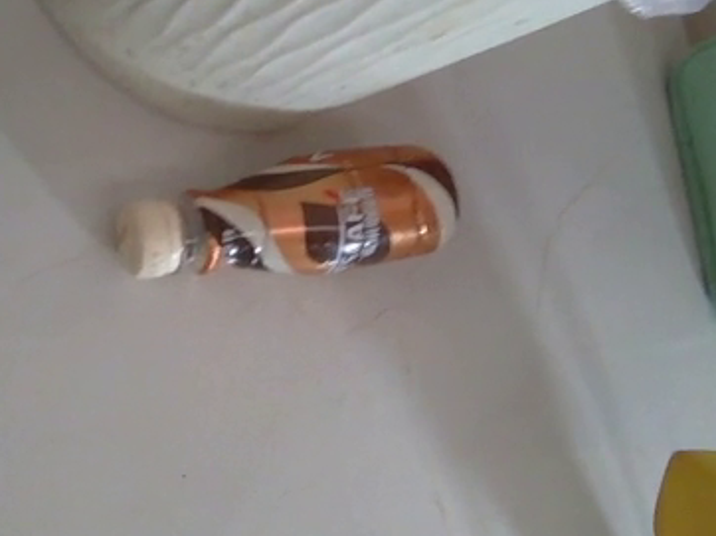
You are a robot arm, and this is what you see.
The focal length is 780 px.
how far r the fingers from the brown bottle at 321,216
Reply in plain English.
I'd put it at 25.4 centimeters.
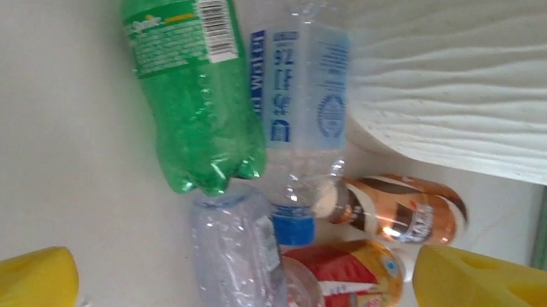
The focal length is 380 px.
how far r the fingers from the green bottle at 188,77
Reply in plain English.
I'd put it at 11.0 centimeters.
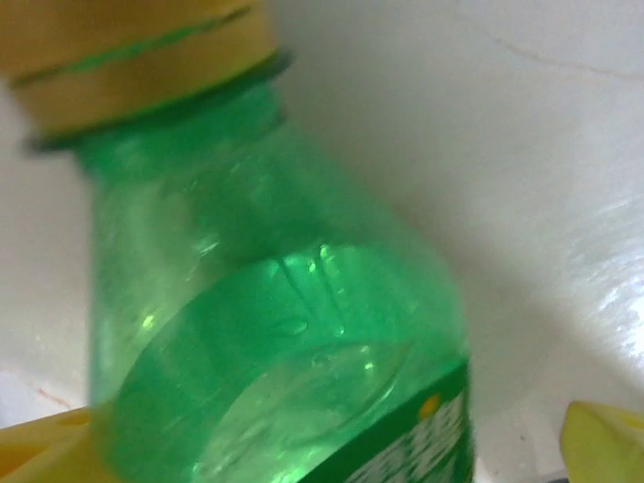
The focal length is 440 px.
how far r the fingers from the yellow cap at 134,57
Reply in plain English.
I'd put it at 8.2 centimeters.
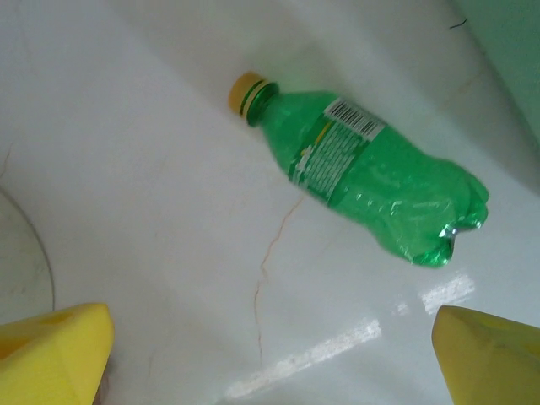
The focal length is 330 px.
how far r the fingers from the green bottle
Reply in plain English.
I'd put it at 10.3 centimeters.
